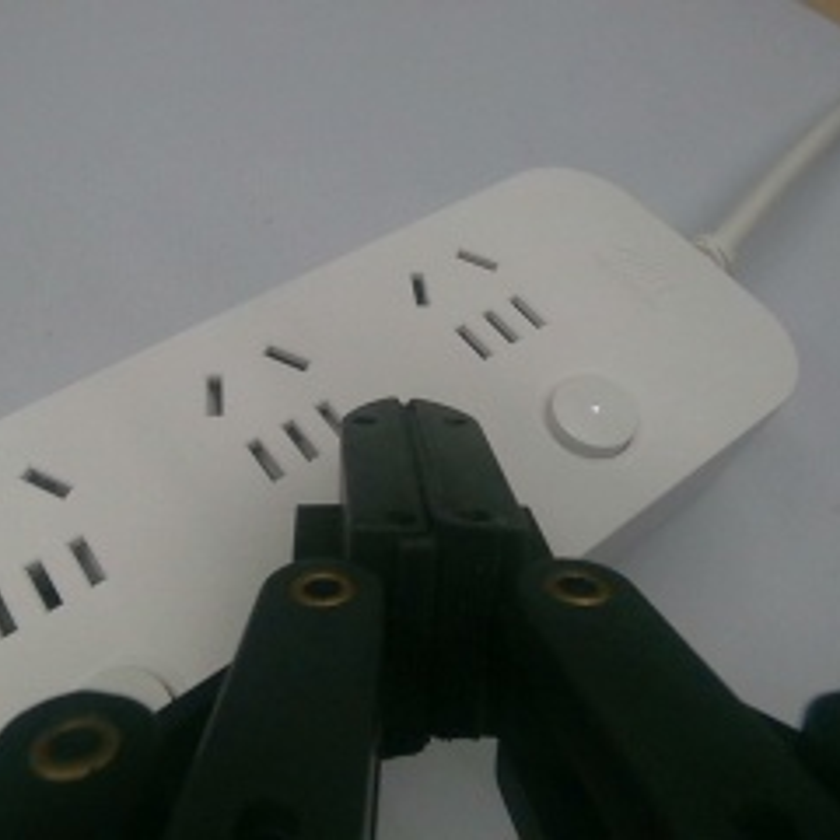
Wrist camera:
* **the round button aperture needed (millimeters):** 14
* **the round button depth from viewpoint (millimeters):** 123
